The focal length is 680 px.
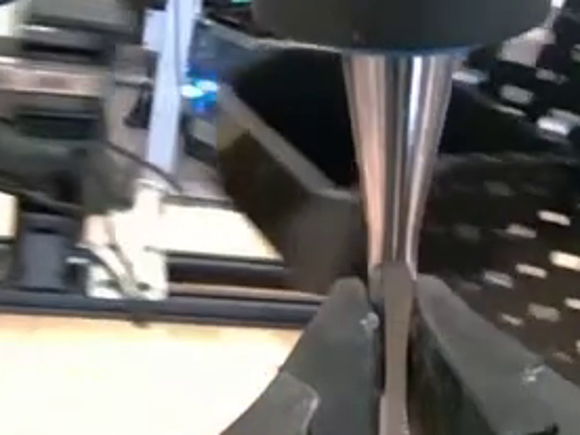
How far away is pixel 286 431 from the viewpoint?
62 millimetres

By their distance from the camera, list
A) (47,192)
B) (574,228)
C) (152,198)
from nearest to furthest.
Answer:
(574,228)
(47,192)
(152,198)

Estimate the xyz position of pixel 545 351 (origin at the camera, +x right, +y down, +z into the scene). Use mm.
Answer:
(106, 56, 280)

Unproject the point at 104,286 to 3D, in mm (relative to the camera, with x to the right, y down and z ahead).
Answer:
(-140, 52, 520)

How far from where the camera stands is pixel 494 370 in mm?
75

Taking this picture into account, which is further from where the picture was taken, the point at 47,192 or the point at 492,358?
the point at 47,192

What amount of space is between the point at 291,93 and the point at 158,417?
260 mm

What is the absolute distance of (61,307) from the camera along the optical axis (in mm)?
508

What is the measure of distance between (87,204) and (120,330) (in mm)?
98

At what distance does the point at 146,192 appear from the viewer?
2.135 ft

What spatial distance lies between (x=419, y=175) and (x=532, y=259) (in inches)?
8.39

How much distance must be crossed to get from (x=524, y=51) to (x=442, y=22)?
206 millimetres

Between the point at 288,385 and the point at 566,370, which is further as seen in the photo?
the point at 566,370

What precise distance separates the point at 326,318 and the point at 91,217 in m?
0.43

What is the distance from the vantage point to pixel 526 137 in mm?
264

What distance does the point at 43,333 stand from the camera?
1.613 feet

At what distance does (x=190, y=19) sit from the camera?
2217 mm

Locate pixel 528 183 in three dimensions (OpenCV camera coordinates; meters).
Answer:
(0.089, -0.013, 0.252)

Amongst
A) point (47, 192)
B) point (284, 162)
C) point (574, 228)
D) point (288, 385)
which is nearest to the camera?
point (288, 385)

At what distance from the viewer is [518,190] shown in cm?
25.3

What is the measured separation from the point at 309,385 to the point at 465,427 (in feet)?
0.06

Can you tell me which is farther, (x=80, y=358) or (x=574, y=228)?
(x=80, y=358)

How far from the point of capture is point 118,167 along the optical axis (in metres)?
0.48
